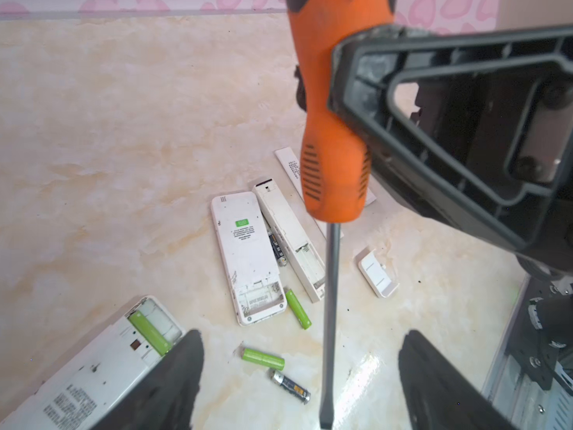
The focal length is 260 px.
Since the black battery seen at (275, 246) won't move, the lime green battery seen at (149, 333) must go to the right in the image to meet it.
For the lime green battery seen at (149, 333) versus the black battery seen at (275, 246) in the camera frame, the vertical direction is down.
